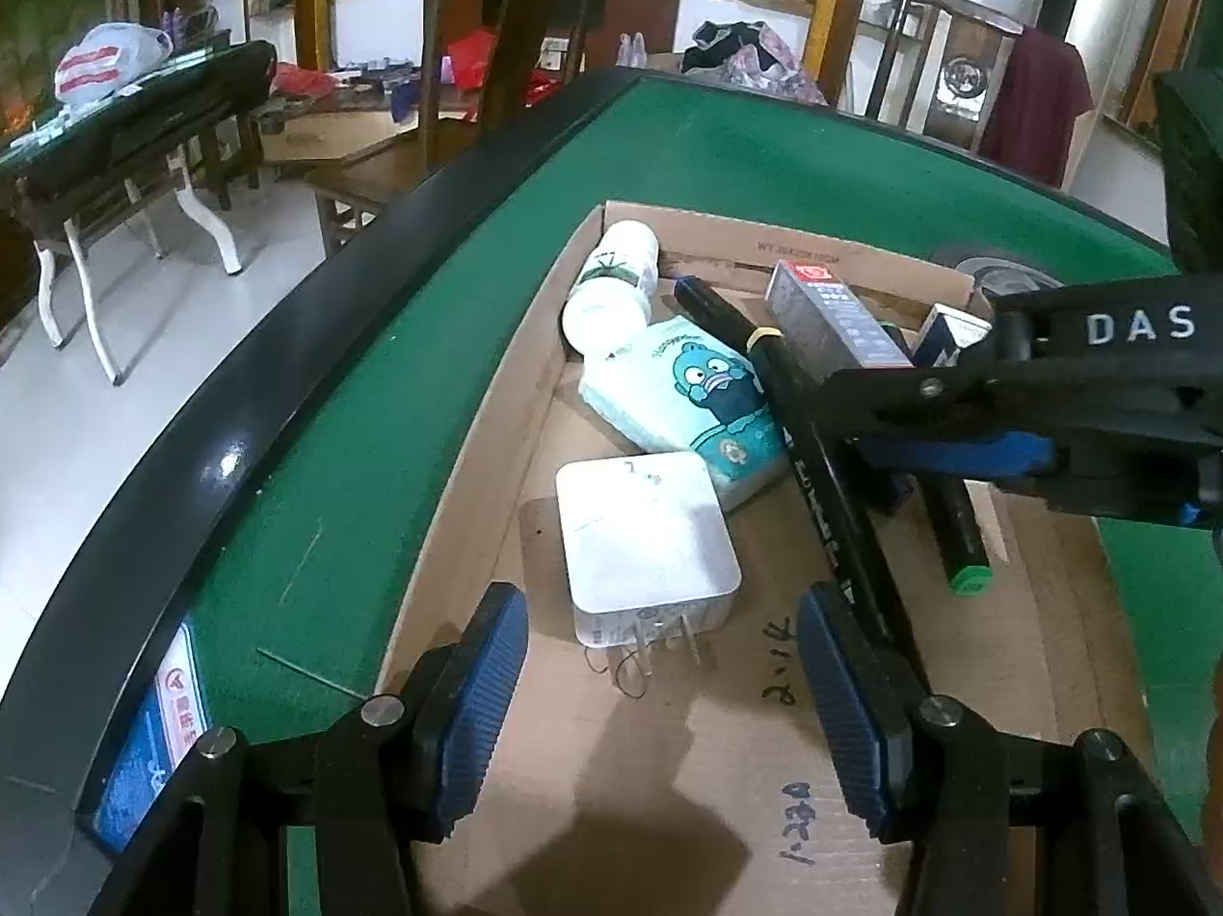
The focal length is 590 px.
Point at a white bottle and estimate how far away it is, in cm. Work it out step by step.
Location: (608, 307)
Opposite edges: (580, 273), (651, 309)
Span in pixels = √((651 - 580)² + (309 - 273)²) = 80 px
Physical span ≈ 3.1 cm
Depth = focal length · physical span / span in pixels = 590 · 3.1 / 80 = 22.9 cm
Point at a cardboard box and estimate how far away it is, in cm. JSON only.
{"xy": [624, 873], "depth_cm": 11.1}
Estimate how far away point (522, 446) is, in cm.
18.4
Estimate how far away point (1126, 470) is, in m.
0.129
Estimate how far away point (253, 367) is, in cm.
20.3
